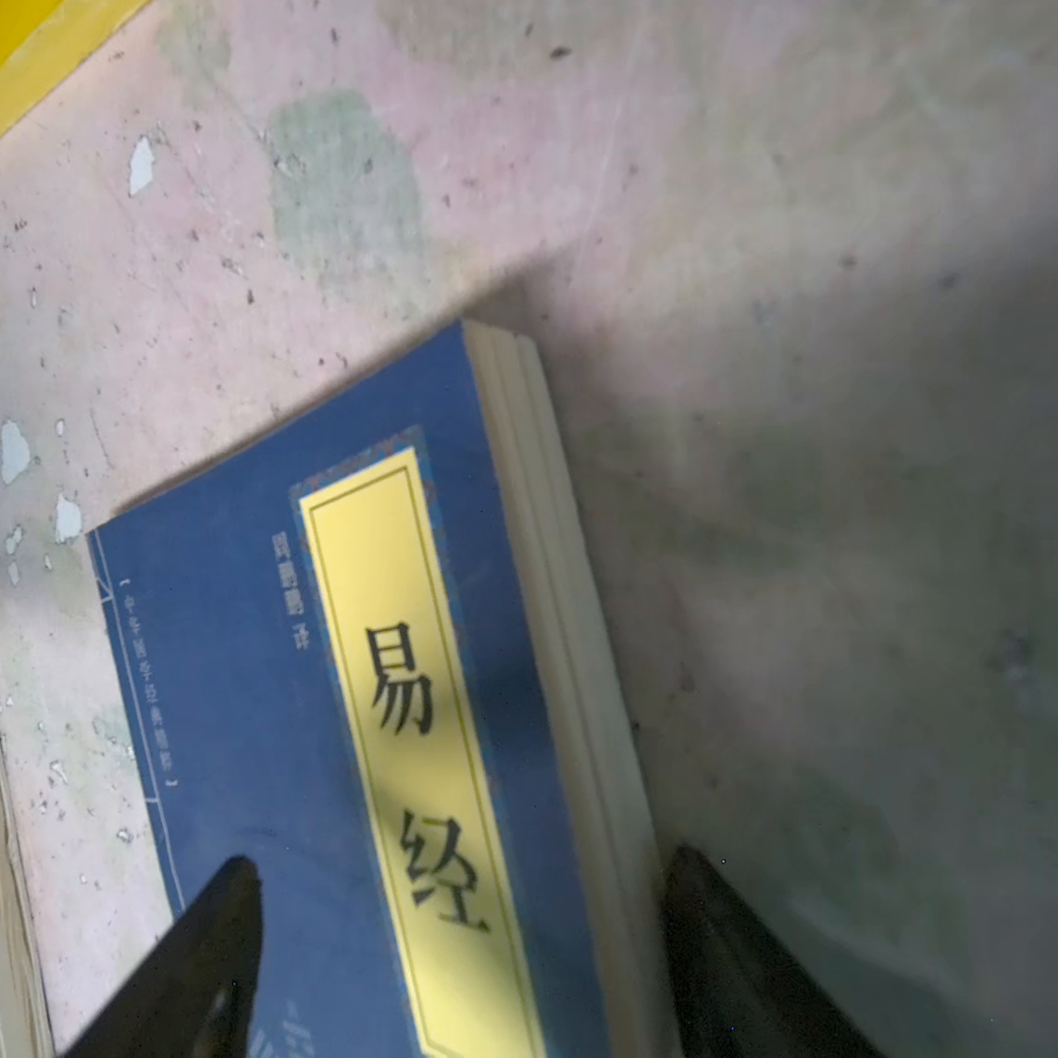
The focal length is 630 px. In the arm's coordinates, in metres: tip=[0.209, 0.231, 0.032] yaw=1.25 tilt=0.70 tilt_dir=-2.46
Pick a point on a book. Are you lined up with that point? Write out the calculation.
Book: pixel (358, 639)
Going straight down, the gripper lands at: (472, 858)
Error right in the picture ~ -0.024 m
Error up in the picture ~ 0.029 m
Picture right, in the arm's axes = (cos(yaw), sin(yaw)) = (cos(1.25), sin(1.25)) = (0.315, 0.949)
Picture up, in the arm's axes = (-sin(yaw), cos(yaw)) = (-0.949, 0.315)
Move = error right * picture right + error up * picture up = -0.024 * (0.315, 0.949) + 0.029 * (-0.949, 0.315) = (-0.035, -0.014) m
Target = tip + move = (0.209, 0.231) + (-0.035, -0.014) = (0.174, 0.217) m
Distance to move = sqrt((-0.035)**2 + (-0.014)**2) = 0.038 m
Lined up (within 0.02 m)? 0.038 >= 0.02, so no
